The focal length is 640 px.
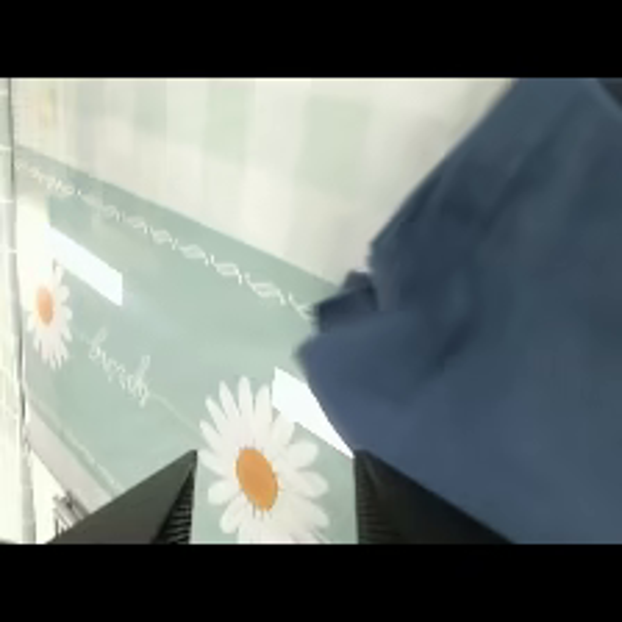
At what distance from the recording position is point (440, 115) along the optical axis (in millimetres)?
234

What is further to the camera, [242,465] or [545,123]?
[242,465]

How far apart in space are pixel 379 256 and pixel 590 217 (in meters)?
0.086

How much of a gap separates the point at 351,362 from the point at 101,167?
26.9 centimetres

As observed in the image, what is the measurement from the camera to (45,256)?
0.581 metres

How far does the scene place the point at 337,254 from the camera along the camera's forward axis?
0.289m

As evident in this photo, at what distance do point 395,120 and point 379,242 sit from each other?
0.160ft

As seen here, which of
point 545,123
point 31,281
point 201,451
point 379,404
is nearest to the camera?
point 545,123

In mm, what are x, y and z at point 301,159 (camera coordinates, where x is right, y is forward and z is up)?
(14, 294, 86)

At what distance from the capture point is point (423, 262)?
25.5 cm

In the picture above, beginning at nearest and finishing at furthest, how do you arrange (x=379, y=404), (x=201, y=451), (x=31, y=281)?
(x=379, y=404), (x=201, y=451), (x=31, y=281)

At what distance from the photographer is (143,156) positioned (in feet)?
1.342

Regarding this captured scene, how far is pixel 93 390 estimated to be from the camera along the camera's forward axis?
1.820 feet

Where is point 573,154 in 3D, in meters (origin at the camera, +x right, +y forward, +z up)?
(0.096, 0.203, 0.061)

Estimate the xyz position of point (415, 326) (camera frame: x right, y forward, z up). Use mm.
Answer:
(60, 262, 8)

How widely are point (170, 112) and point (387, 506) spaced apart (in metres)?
0.291

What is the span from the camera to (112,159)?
443mm

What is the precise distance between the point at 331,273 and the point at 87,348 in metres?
0.316

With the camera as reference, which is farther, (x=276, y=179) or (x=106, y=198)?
(x=106, y=198)

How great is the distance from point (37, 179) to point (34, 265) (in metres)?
0.087

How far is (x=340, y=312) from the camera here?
0.295 metres

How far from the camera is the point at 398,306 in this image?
10.47 inches

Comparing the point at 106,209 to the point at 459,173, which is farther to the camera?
the point at 106,209
